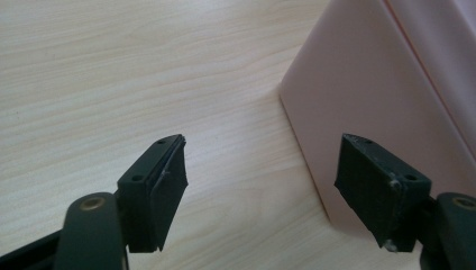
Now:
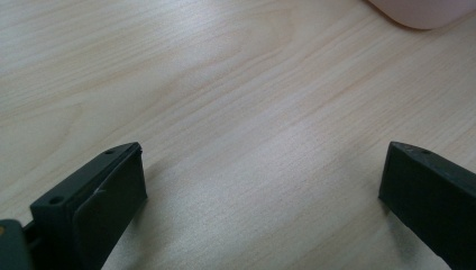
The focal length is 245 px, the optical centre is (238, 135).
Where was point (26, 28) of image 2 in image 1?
[54, 170]
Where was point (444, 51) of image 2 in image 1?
[352, 251]
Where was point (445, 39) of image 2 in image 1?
[357, 241]
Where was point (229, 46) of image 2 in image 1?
[210, 221]
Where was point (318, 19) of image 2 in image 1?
[280, 205]
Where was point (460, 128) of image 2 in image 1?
out of view
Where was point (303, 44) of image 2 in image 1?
[263, 228]
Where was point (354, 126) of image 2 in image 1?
out of view
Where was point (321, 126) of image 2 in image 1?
out of view
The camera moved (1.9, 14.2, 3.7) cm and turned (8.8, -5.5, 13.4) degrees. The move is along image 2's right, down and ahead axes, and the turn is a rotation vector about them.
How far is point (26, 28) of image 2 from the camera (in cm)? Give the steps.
Same point in image 1: (54, 170)
Lens distortion: small
Corrected for the turn = (54, 170) rotated by (-8.8, 5.5, -13.4) degrees = (98, 245)
Parallax in y = 245 - 28 = 217 px
Pixels from centre = 245 - 135 = 110 px
Depth = (focal length * move down - pixels from centre * move ahead) / parallax = (245 * 14.2 - 110 * 3.7) / 217 = (3479 - 407) / 217 = 3072 / 217 = 14.2 cm
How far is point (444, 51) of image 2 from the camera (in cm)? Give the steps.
Same point in image 1: (352, 251)
Lens distortion: small
Corrected for the turn = (352, 251) rotated by (-8.8, 5.5, -13.4) degrees = (426, 271)
Parallax in y = 271 - 51 = 220 px
Pixels from centre = 271 - 135 = 136 px
Depth = (focal length * move down - pixels from centre * move ahead) / parallax = (245 * 14.2 - 136 * 3.7) / 220 = (3479 - 503.2) / 220 = 2975.8 / 220 = 13.5 cm
